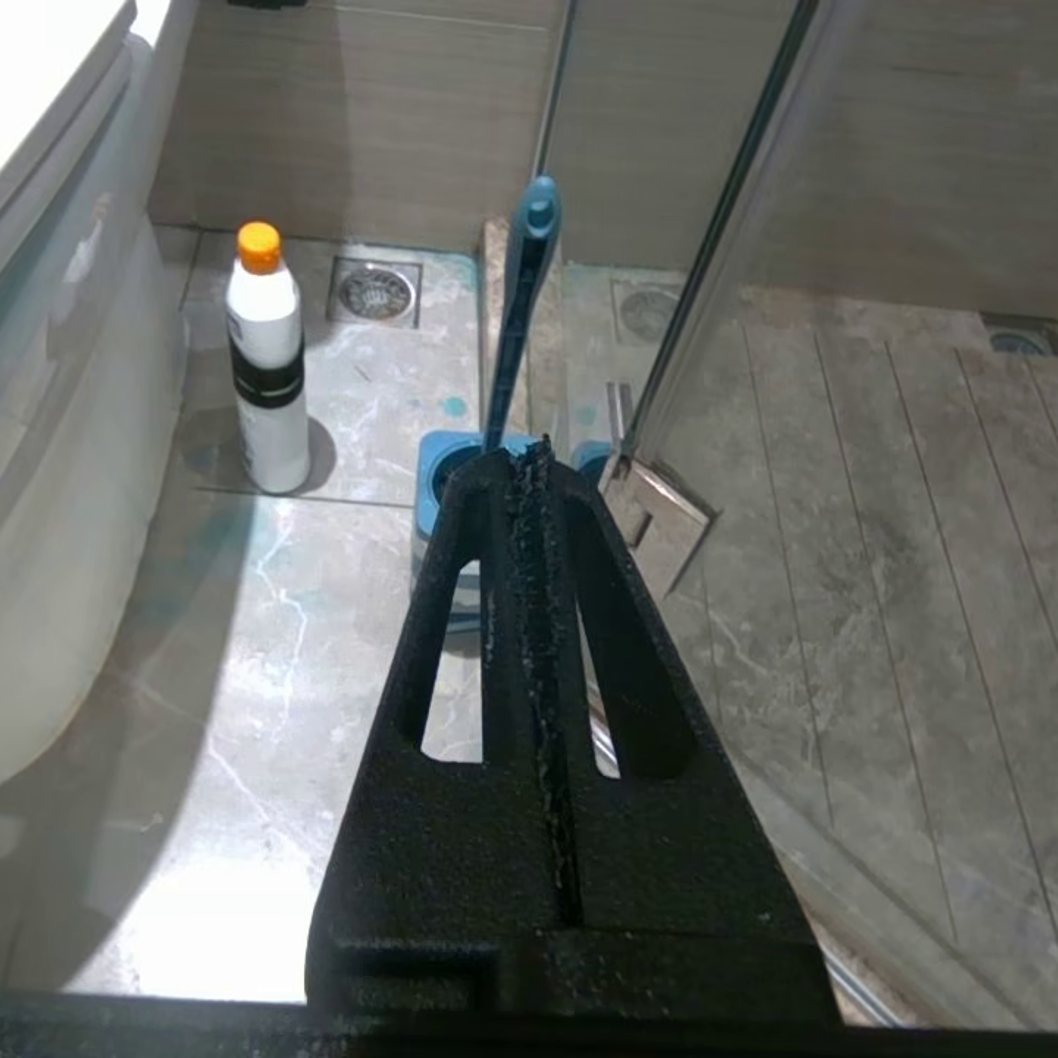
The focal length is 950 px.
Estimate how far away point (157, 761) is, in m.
0.758
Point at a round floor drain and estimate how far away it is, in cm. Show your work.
Pixel: (372, 291)
Edge pixels: (338, 291), (413, 297)
Size in the image = sqrt((413 - 338)^2 + (297 - 291)^2) = 75 px
Actual size: about 8.4 cm
Depth = focal length * actual size / size in the image = 950 * 8.4 / 75 = 106.4 cm
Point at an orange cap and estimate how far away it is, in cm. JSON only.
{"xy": [254, 237], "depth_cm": 70.6}
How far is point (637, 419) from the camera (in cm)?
50.9
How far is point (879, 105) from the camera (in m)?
0.330
